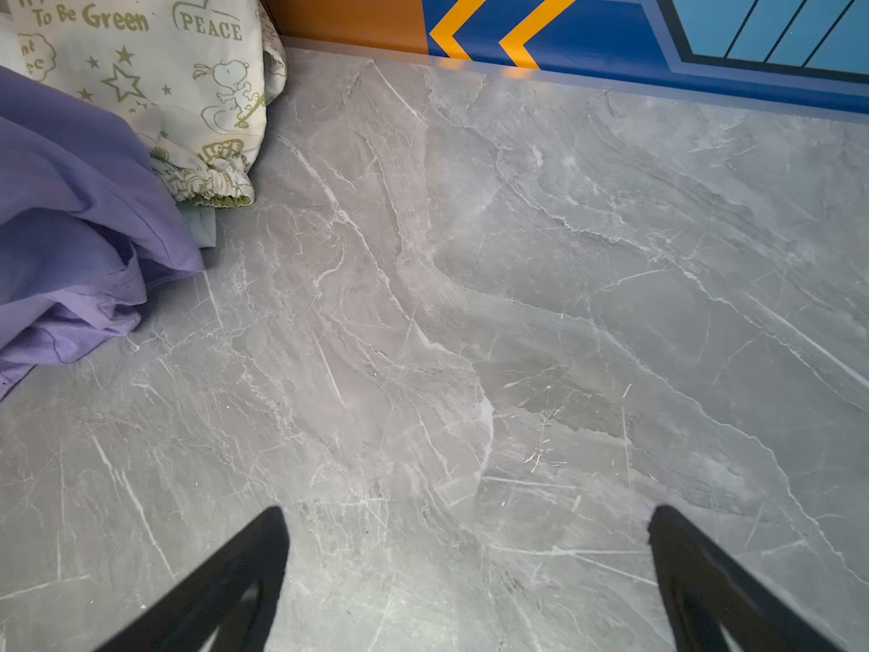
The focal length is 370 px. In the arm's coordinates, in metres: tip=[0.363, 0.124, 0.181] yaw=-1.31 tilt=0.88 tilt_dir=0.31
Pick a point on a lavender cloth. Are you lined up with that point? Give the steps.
Lavender cloth: pixel (73, 232)
Where the gripper would land, going straight down: (479, 500)
Gap right in the picture ≈ -0.248 m
Gap up in the picture ≈ 0.146 m
Picture right, in the arm's axes = (cos(yaw), sin(yaw)) = (cos(-1.31), sin(-1.31)) = (0.258, -0.966)
Picture up, in the arm's axes = (-sin(yaw), cos(yaw)) = (0.966, 0.258)
Move = gap right × picture right + gap up × picture up = -0.248 × (0.258, -0.966) + 0.146 × (0.966, 0.258) = (0.077, 0.277) m
Target = tip + move = (0.363, 0.124) + (0.077, 0.277) = (0.440, 0.401) m
Length of the move = √(0.077² + 0.277²) = 0.288 m
Lined up (within 0.02 m)? 0.288 ≥ 0.02, so no
